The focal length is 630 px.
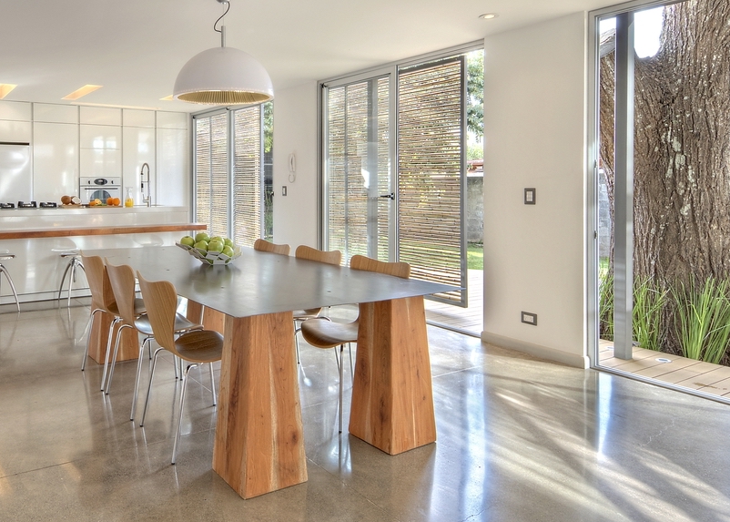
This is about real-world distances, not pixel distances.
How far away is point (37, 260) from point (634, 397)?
594 cm

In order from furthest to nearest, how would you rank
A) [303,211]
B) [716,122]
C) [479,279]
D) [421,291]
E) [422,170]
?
[479,279] → [303,211] → [422,170] → [716,122] → [421,291]

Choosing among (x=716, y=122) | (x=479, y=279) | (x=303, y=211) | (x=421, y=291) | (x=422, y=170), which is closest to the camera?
(x=421, y=291)

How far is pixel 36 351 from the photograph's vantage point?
15.8ft

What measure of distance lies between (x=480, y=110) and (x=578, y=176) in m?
5.47

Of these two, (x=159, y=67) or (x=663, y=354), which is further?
(x=159, y=67)

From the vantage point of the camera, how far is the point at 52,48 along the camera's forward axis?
213 inches

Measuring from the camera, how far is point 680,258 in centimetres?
467

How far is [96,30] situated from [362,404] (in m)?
3.61

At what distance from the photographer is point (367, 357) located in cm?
310

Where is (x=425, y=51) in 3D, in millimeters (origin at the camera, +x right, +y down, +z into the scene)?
(532, -1842, 5547)

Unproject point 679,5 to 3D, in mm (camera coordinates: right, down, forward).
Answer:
(2239, -1822, 4499)

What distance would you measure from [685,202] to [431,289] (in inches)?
105

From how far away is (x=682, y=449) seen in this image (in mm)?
3067

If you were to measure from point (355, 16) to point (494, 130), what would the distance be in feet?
4.54

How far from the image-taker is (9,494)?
2564 millimetres

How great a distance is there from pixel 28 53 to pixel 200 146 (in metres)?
4.36

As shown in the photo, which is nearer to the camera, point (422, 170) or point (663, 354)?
point (663, 354)

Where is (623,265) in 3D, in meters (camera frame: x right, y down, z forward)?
(1.79, 0.03, 4.41)

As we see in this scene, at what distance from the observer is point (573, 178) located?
4.40m

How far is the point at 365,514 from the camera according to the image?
2.44 m

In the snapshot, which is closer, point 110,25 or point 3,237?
point 110,25

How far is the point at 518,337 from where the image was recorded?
493 cm
